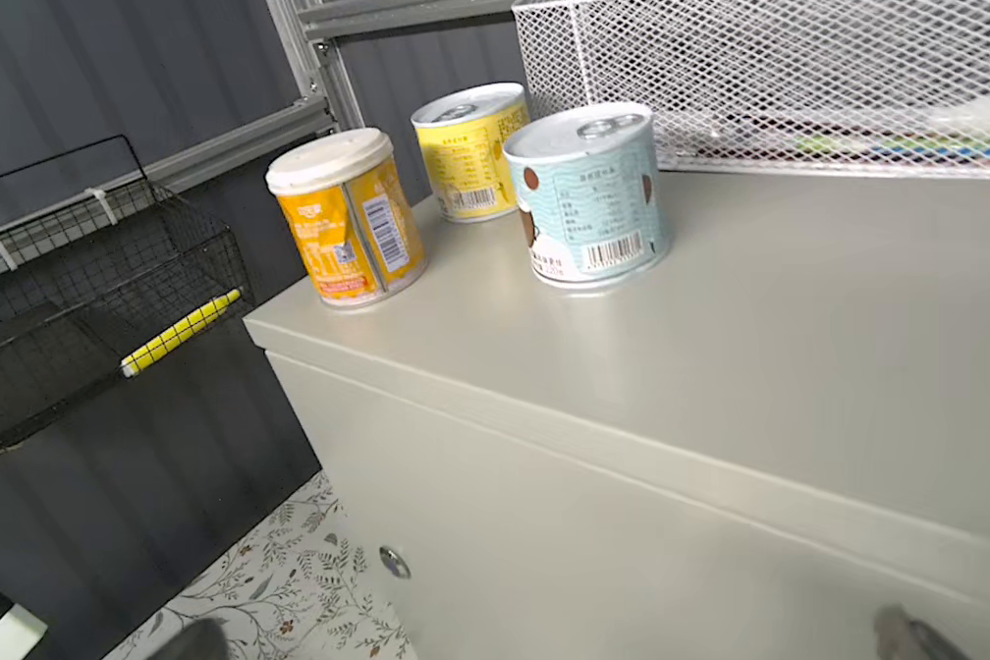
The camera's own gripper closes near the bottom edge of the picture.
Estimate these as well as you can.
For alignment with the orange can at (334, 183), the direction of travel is left.
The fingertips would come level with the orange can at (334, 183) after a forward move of 253 mm.
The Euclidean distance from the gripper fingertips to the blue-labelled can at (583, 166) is 223 mm.
